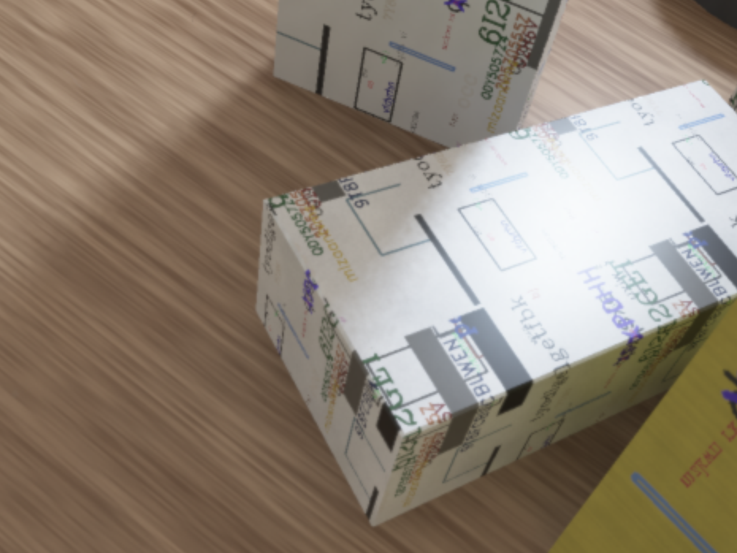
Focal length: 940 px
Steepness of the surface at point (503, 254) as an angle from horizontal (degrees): 0
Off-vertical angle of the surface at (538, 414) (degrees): 0
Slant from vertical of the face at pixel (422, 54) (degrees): 0
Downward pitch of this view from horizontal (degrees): 52
